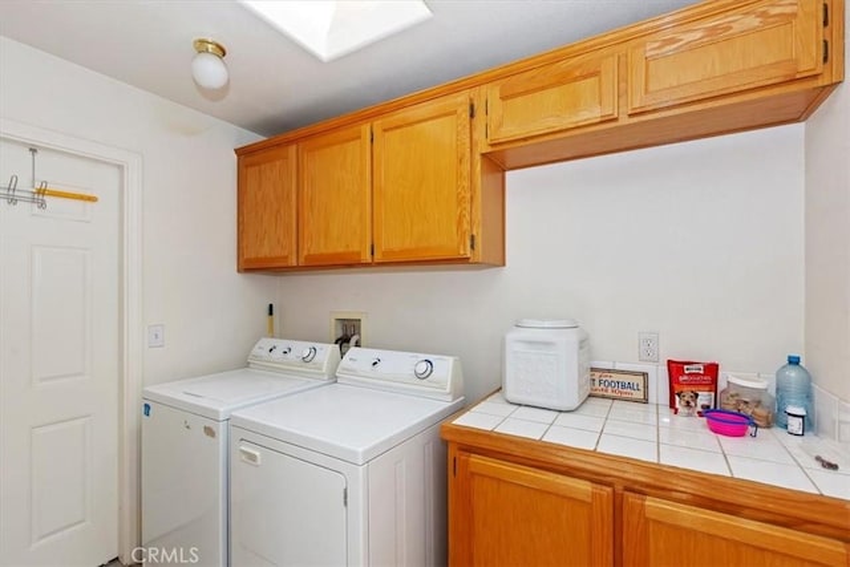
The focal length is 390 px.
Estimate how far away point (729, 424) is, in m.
1.23
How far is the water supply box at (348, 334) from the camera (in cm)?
243.2
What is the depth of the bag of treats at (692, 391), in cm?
145.0
